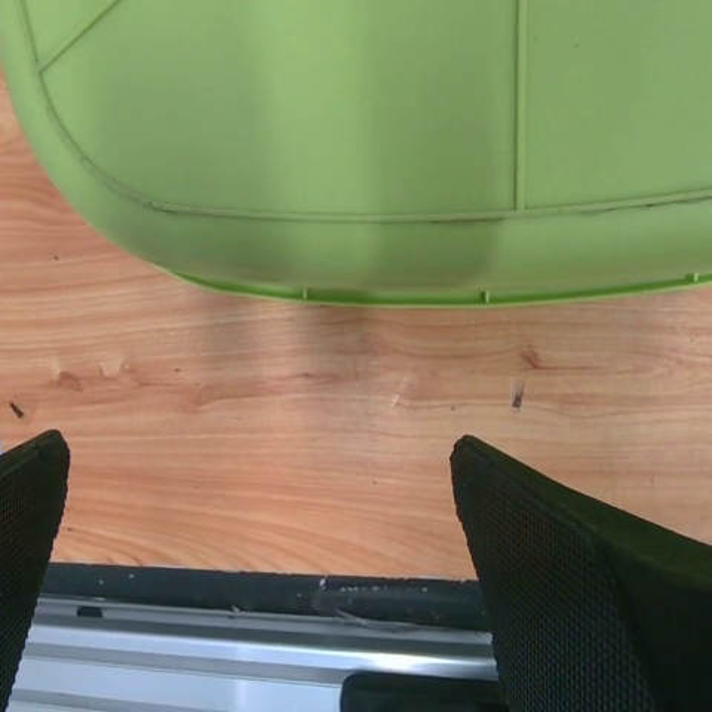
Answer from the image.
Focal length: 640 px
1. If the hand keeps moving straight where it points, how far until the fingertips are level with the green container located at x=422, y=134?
Close to 38 millimeters.
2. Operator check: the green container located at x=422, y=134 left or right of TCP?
Right, that's it.
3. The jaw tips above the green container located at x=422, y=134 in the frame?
No.
